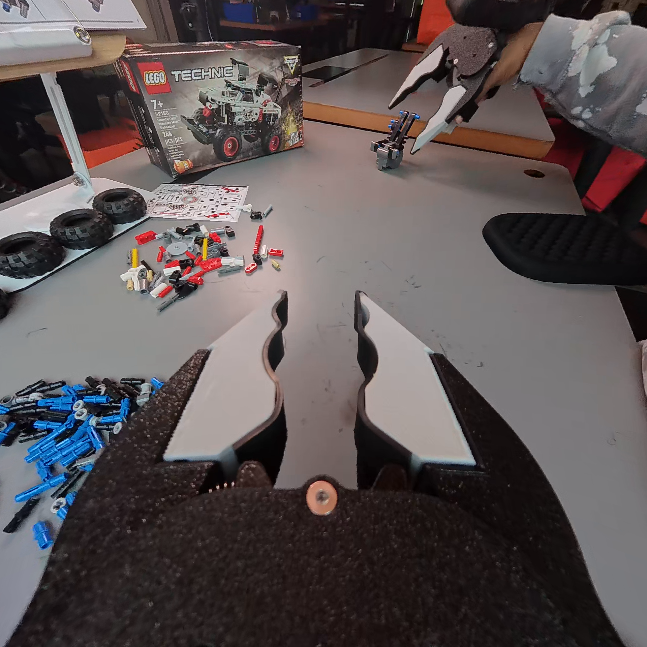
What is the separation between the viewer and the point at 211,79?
38.6 centimetres

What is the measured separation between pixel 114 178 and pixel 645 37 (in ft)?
2.36

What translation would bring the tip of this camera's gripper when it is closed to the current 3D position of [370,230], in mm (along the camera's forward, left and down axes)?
(211, -63, -110)

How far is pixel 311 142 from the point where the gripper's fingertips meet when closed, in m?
0.55

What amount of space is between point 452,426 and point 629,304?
1.355 ft

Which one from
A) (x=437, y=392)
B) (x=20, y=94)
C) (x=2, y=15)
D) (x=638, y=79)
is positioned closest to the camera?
(x=437, y=392)

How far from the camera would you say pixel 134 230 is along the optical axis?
34.1cm

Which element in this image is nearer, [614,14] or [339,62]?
[614,14]

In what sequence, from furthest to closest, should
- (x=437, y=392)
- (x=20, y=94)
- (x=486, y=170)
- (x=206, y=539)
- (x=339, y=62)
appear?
(x=20, y=94)
(x=339, y=62)
(x=486, y=170)
(x=437, y=392)
(x=206, y=539)

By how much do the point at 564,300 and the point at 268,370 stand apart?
0.34 meters

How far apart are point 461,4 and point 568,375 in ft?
1.33

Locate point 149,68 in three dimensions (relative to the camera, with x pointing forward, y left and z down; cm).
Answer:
(34.2, 21.9, -32.1)

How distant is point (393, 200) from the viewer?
1.378 feet

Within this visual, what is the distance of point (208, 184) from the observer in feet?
1.41

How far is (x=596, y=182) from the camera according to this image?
82.9cm

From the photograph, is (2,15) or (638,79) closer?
(2,15)

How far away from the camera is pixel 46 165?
6.010 feet

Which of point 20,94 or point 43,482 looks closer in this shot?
point 43,482

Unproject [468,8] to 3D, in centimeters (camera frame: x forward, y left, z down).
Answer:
(30.0, -16.0, -34.8)

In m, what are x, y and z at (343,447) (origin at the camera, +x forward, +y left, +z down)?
(0.188, -0.014, 0.086)

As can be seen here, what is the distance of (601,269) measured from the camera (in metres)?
0.30

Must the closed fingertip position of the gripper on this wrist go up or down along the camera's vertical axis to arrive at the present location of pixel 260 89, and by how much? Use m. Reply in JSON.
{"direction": "up", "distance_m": 0.359}

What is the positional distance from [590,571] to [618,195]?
1141 mm

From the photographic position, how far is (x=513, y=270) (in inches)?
12.54

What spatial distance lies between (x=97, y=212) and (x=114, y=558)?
0.38m

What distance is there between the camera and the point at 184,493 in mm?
56

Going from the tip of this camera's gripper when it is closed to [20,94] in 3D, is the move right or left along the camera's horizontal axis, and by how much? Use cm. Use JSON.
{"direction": "left", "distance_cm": 129.7}
